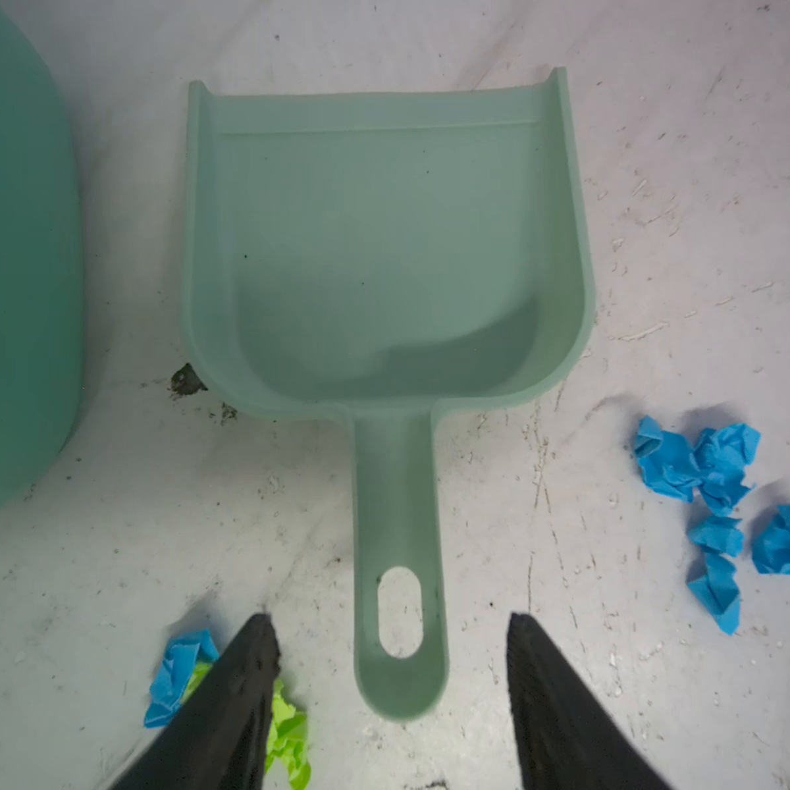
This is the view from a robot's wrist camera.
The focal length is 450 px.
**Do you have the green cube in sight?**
No.

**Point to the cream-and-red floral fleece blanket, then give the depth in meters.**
No cream-and-red floral fleece blanket in view.

**After going 0.06 metres forward, am I still short of the pale green dustpan @ (383, 261)?**
Yes.

